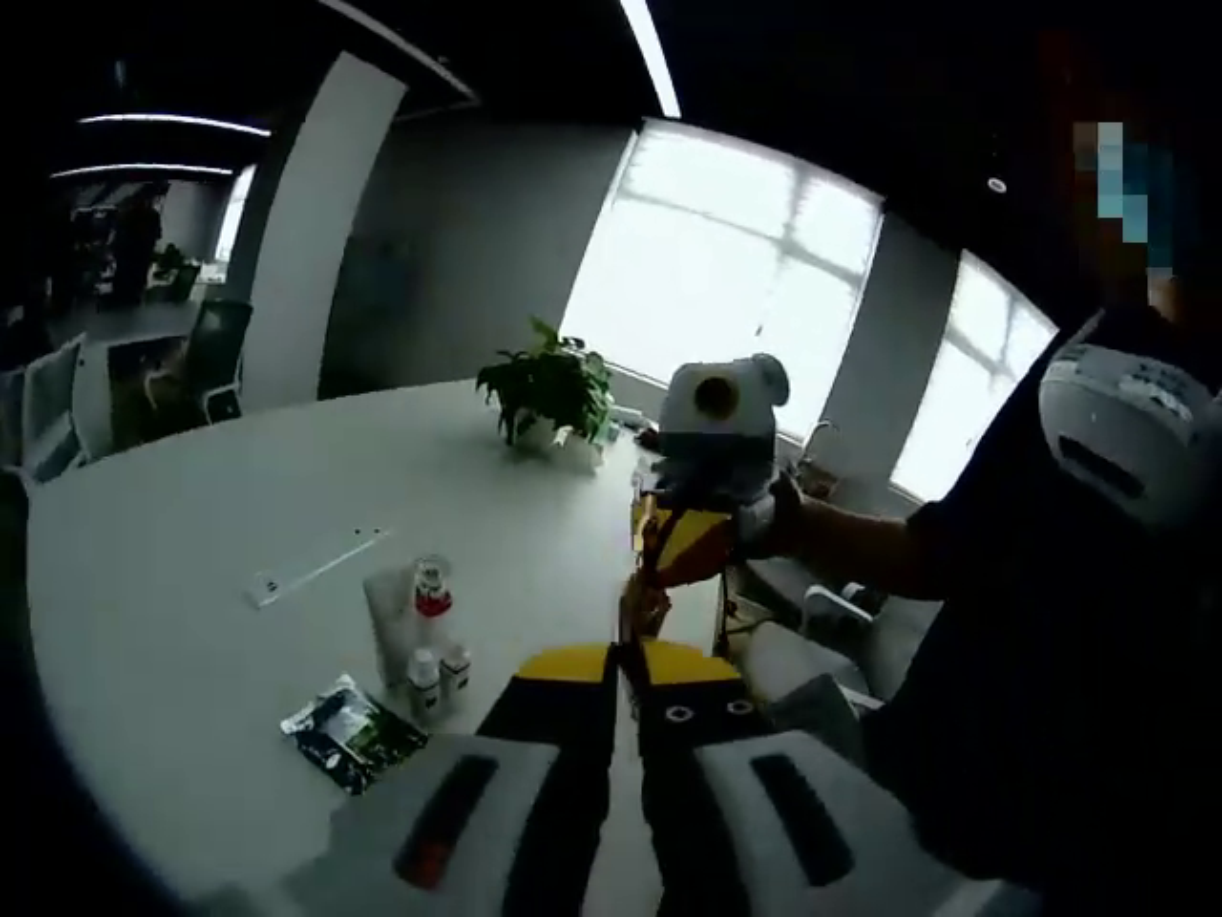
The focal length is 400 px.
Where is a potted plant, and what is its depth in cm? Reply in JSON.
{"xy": [552, 390], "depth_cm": 106.3}
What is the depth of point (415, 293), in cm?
270.8
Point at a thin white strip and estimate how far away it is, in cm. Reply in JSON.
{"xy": [316, 566], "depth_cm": 45.8}
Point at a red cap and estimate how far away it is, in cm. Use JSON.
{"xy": [434, 604], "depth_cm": 35.8}
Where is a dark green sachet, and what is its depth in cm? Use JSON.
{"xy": [352, 730], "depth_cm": 27.5}
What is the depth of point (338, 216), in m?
1.888
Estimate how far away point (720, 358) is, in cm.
242.8
